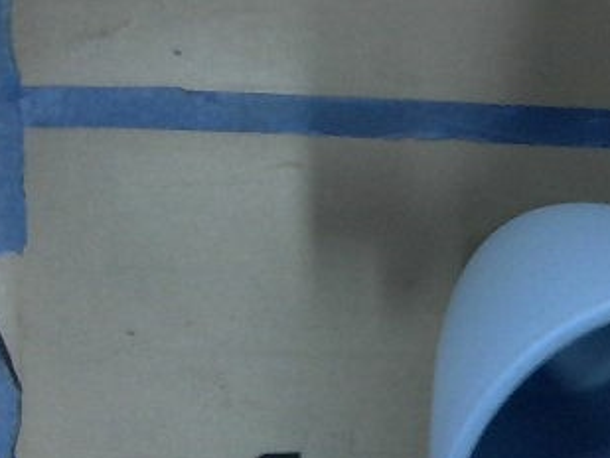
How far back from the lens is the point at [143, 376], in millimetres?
The point at [143, 376] sits about 248 millimetres away.
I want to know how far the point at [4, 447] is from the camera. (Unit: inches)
Approximately 10.1 inches.
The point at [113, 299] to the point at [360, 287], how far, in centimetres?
approx 6.3 centimetres
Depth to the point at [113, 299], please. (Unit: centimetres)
The point at [113, 299] sits about 24.4 centimetres away.
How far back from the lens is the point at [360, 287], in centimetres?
Looks like 23.8 centimetres.
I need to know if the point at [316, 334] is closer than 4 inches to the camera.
No
